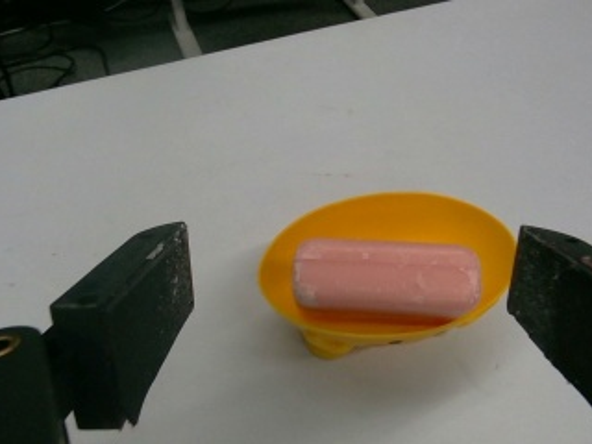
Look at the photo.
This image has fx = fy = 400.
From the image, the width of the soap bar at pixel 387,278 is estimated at 29 millimetres.
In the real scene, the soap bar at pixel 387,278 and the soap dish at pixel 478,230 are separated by 74 millimetres, point to point.
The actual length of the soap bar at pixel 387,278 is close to 74 millimetres.
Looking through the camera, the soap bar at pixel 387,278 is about 159 millimetres away.
